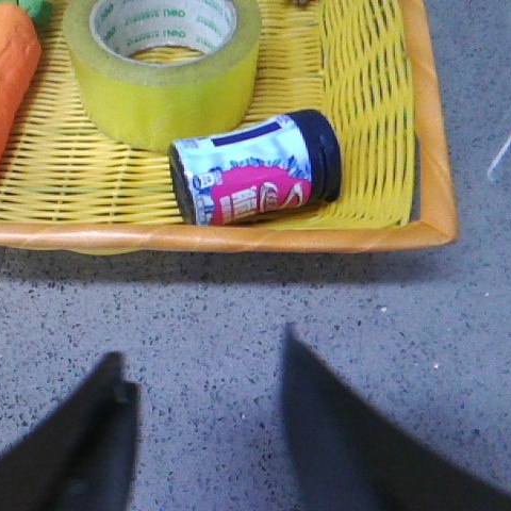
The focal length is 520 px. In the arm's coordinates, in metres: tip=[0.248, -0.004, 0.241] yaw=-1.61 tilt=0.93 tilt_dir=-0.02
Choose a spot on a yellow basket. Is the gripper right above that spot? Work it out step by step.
Yellow basket: pixel (428, 160)
Where the gripper would land: (221, 480)
Offset right in the picture ≈ 0.097 m
Offset up in the picture ≈ 0.120 m
Picture right, in the arm's axes = (cos(yaw), sin(yaw)) = (cos(-1.61), sin(-1.61)) = (-0.039, -0.999)
Picture up, in the arm's axes = (-sin(yaw), cos(yaw)) = (0.999, -0.039)
Move = offset right × picture right + offset up × picture up = 0.097 × (-0.039, -0.999) + 0.120 × (0.999, -0.039) = (0.116, -0.102) m
Target = tip + move = (0.248, -0.004) + (0.116, -0.102) = (0.364, -0.106) m
Distance to move = √(0.116² + (-0.102)²) = 0.154 m
Lined up (within 0.02 m)? 0.154 ≥ 0.02, so no
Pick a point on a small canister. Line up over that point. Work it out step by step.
Small canister: pixel (253, 168)
Where the gripper would land: (221, 480)
Offset right in the picture ≈ 0.021 m
Offset up in the picture ≈ 0.126 m
Picture right, in the arm's axes = (cos(yaw), sin(yaw)) = (cos(-1.61), sin(-1.61)) = (-0.039, -0.999)
Picture up, in the arm's axes = (-sin(yaw), cos(yaw)) = (0.999, -0.039)
Move = offset right × picture right + offset up × picture up = 0.021 × (-0.039, -0.999) + 0.126 × (0.999, -0.039) = (0.125, -0.026) m
Target = tip + move = (0.248, -0.004) + (0.125, -0.026) = (0.373, -0.030) m
Distance to move = √(0.125² + (-0.026)²) = 0.128 m
Lined up to begin with (within 0.02 m)? 0.128 ≥ 0.02, so no
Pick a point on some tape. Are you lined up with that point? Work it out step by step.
Tape: pixel (163, 69)
Where the gripper would land: (221, 480)
Offset right in the picture ≈ -0.021 m
Offset up in the picture ≈ 0.186 m
Picture right, in the arm's axes = (cos(yaw), sin(yaw)) = (cos(-1.61), sin(-1.61)) = (-0.039, -0.999)
Picture up, in the arm's axes = (-sin(yaw), cos(yaw)) = (0.999, -0.039)
Move = offset right × picture right + offset up × picture up = -0.021 × (-0.039, -0.999) + 0.186 × (0.999, -0.039) = (0.187, 0.014) m
Target = tip + move = (0.248, -0.004) + (0.187, 0.014) = (0.435, 0.010) m
Distance to move = √(0.187² + 0.014²) = 0.188 m
Lined up (within 0.02 m)? 0.188 ≥ 0.02, so no
